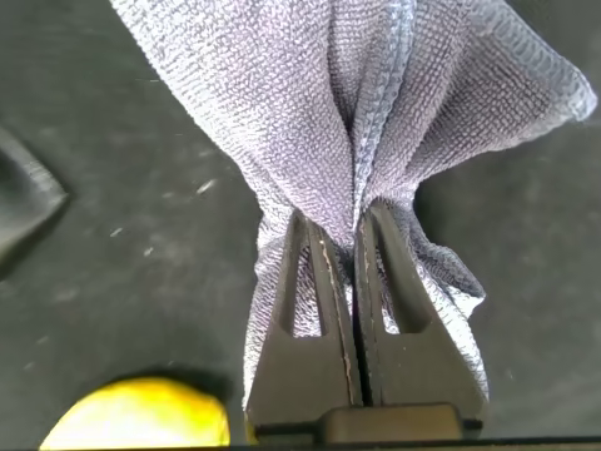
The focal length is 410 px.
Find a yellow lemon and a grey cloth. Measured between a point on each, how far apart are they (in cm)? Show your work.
Yellow lemon: pixel (148, 412), depth ≈ 15.8 cm
Grey cloth: pixel (348, 94), depth ≈ 10.8 cm
Gap across the image ≈ 13.1 cm
Depth gap = 15.8 − 10.8 = 5.0 cm
Straight-line distance = √(gap across the image² + depth gap²) = √(13.1² + 5.0²) = 14.0 cm
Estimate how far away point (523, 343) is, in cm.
20.2
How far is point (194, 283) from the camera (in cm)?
16.1
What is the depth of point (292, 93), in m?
0.103
